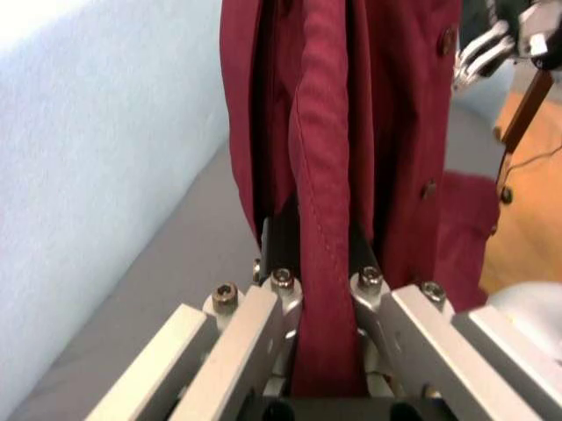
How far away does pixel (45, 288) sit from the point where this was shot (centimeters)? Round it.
About 51 centimeters.
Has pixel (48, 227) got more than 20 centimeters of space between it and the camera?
Yep.
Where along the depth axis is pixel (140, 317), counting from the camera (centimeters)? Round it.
About 56 centimeters.
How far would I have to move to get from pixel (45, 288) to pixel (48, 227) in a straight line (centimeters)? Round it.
About 9 centimeters.
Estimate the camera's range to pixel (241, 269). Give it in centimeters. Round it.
About 58 centimeters.
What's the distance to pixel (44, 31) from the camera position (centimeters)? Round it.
About 42 centimeters.
